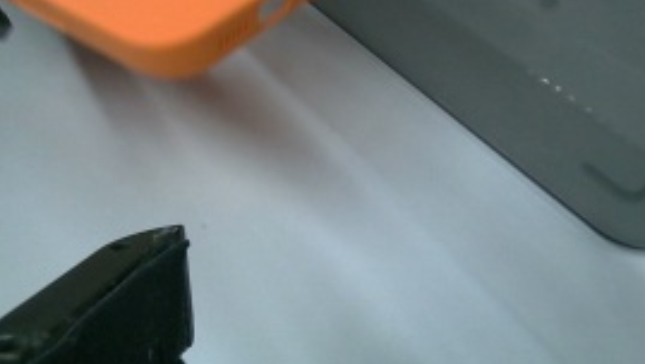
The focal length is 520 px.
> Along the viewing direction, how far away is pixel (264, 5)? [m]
0.147 meters
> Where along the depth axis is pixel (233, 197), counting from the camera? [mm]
197 millimeters
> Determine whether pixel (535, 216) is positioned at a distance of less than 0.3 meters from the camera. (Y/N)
Y
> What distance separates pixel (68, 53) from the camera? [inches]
10.4 inches
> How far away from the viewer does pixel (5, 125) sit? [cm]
24.1 centimeters
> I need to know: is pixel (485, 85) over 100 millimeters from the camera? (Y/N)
Y
